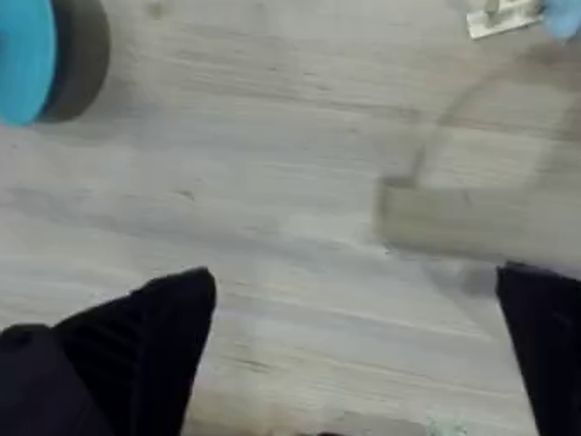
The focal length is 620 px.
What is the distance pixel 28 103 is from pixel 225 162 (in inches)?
5.55

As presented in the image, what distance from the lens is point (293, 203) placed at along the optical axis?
450 mm

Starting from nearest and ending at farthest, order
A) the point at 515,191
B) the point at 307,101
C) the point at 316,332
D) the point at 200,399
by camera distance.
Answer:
1. the point at 515,191
2. the point at 307,101
3. the point at 316,332
4. the point at 200,399

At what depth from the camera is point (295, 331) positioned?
1.535 feet

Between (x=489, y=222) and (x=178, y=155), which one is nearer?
(x=489, y=222)

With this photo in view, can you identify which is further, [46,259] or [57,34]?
[46,259]

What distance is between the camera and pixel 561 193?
1.302ft

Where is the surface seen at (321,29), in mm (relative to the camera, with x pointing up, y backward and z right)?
(126, -423, 21)

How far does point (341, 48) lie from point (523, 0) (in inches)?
4.71

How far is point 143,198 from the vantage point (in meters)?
0.482

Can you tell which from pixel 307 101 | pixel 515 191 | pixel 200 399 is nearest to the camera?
pixel 515 191

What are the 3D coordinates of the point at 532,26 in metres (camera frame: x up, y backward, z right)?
(0.121, -0.384, 0.153)

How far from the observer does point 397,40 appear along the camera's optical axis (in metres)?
0.409

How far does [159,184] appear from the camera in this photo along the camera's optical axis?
1.564ft

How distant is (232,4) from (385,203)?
0.172 meters

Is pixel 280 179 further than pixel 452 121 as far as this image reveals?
Yes

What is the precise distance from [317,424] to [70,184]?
10.43 inches

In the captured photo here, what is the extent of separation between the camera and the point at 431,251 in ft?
1.403

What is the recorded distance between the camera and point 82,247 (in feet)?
1.657

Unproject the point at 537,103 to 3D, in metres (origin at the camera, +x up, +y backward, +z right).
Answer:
(0.075, -0.391, 0.159)

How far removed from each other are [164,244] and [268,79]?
5.85 inches

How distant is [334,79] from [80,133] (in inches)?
7.82

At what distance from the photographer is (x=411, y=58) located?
40.9cm
